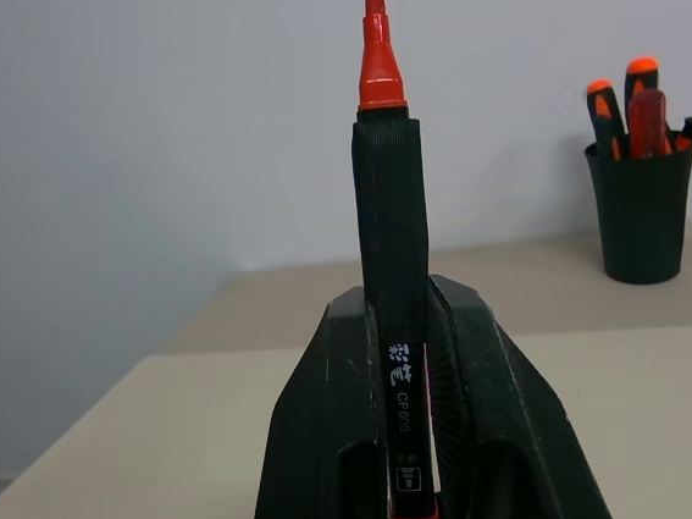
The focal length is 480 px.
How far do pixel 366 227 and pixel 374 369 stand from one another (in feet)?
0.104

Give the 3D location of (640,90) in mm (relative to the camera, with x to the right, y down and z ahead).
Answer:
(242, -139, 388)

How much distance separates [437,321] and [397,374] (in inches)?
0.65

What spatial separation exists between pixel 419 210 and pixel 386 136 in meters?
0.015

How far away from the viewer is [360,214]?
9.3 cm

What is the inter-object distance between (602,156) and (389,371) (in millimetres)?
393

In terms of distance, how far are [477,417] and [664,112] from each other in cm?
42.0

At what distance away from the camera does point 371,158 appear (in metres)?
0.091

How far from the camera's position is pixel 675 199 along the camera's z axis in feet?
1.313

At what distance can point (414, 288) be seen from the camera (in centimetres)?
9.2

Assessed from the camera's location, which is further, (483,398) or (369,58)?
(369,58)

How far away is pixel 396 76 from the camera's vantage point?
0.309 feet

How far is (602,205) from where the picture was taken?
0.426m

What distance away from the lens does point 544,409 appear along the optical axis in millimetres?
63

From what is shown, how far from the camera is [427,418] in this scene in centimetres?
9.5

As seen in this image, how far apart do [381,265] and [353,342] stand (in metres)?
0.020

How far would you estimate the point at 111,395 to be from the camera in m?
0.484

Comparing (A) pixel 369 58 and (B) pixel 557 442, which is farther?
(A) pixel 369 58

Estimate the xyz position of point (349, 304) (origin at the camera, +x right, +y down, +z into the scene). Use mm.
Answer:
(1, 8, 90)

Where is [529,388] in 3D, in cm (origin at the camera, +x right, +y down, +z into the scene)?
(2.5, 1.8, 6.5)
